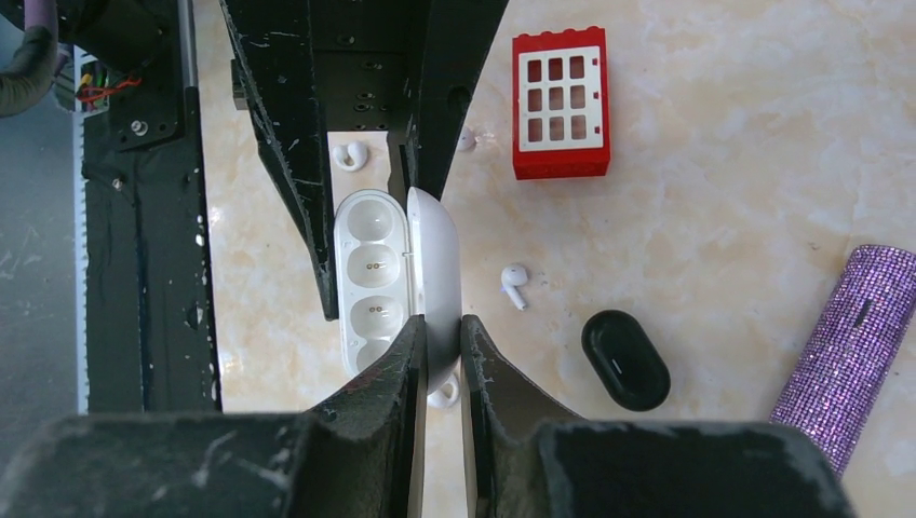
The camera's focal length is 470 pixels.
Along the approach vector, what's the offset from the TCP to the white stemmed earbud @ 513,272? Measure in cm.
Around 12.4 cm to go.

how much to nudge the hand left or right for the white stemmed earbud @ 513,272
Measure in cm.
Around 4.3 cm to the right.

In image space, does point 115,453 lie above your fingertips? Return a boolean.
False.

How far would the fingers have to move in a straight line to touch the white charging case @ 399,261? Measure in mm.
26 mm from the fingertips.

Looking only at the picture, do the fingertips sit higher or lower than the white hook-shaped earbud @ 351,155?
In the picture, the fingertips appear lower than the white hook-shaped earbud @ 351,155.

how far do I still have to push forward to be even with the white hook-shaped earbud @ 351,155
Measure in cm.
Estimated 22.4 cm.

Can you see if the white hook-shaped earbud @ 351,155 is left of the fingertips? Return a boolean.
True

